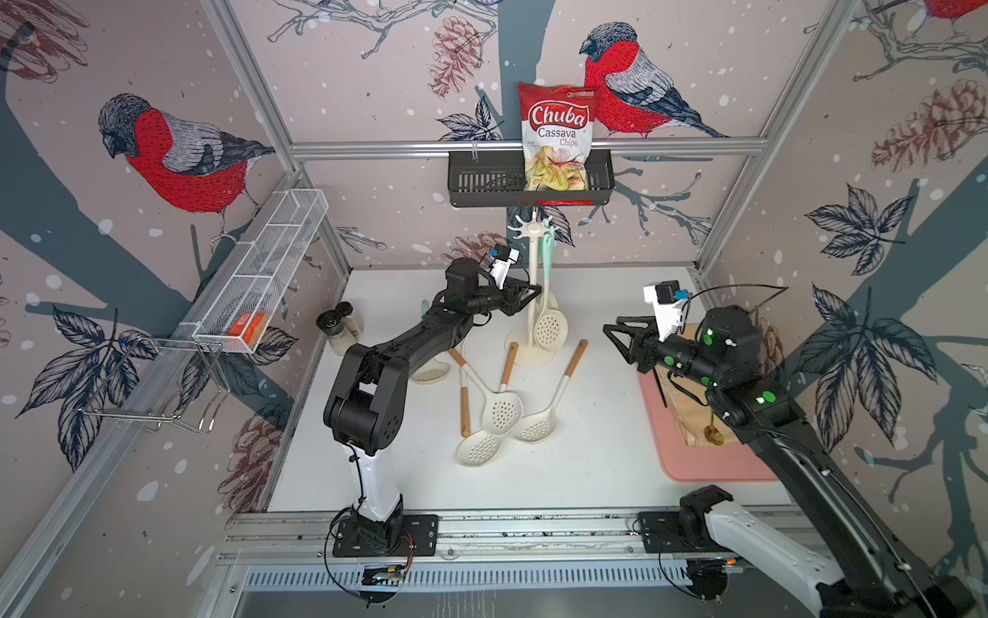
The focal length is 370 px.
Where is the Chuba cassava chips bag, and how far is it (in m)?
(558, 122), 0.830 m
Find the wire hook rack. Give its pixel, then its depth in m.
(161, 381), 0.573 m
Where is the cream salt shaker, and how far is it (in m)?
(353, 326), 1.027 m
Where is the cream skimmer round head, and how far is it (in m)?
(482, 447), 0.848 m
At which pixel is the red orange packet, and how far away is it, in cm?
(250, 327), 66.8 cm
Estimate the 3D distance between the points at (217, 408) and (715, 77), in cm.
120.9
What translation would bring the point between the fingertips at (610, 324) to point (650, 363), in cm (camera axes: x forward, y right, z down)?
-7.4, 4.5, 5.9
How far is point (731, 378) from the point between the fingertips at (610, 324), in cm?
21.6
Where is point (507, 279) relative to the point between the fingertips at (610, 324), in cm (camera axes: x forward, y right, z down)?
11.0, -18.9, -8.7
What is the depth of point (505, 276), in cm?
79.7
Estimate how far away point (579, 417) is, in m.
0.91
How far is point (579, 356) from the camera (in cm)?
100.1
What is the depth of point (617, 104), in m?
0.90
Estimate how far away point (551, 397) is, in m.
0.94
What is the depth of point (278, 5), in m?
0.74
